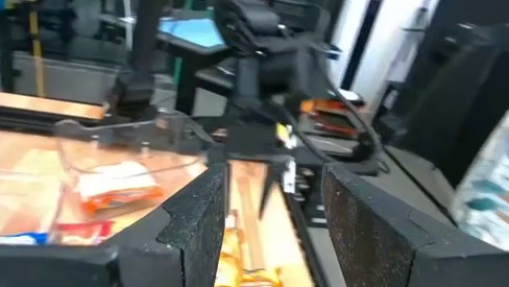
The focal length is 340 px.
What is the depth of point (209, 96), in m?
1.196
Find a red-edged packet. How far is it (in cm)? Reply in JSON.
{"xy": [73, 234], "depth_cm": 47.4}
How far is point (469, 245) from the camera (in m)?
0.058
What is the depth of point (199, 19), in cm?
148.9
